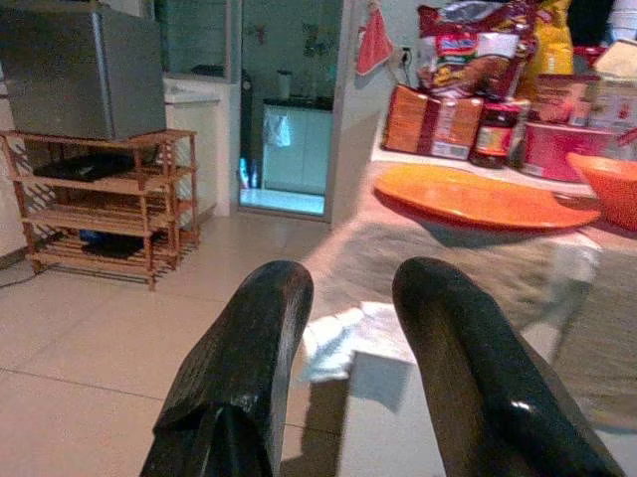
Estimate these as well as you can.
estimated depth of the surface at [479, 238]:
0.364 meters
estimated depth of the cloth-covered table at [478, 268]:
0.364 meters
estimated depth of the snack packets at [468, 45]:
0.674 meters
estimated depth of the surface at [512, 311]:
0.370 meters
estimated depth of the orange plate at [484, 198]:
0.470 meters
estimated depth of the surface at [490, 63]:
0.672 meters
